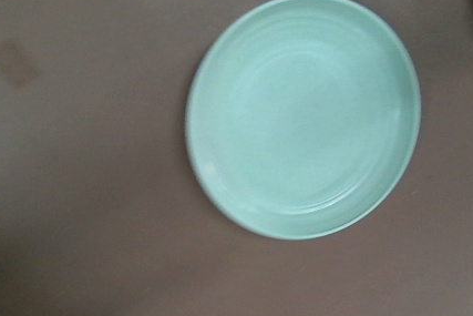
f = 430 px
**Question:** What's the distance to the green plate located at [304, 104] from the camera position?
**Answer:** Around 369 millimetres.

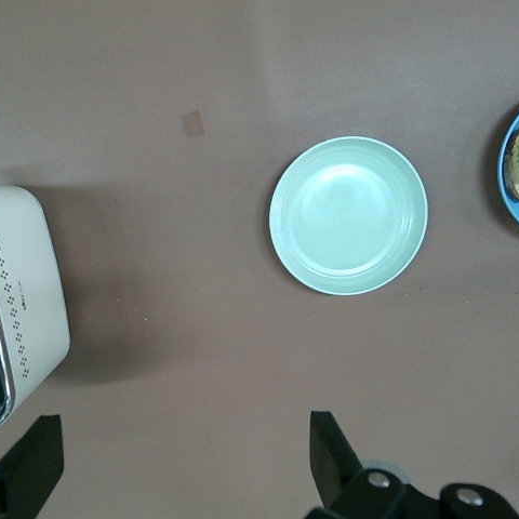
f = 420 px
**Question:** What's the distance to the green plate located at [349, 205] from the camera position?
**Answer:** Around 541 millimetres.

